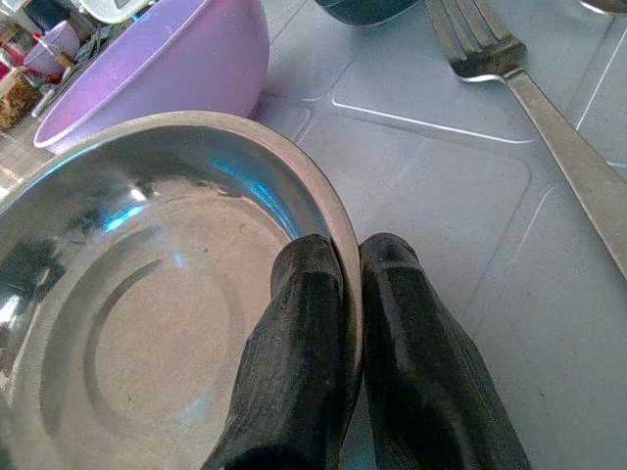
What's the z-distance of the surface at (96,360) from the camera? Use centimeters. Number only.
13.8
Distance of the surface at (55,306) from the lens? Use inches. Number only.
6.0
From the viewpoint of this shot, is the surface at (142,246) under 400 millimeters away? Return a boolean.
True
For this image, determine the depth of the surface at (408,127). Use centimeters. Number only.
14.7
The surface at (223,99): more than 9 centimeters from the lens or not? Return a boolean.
True
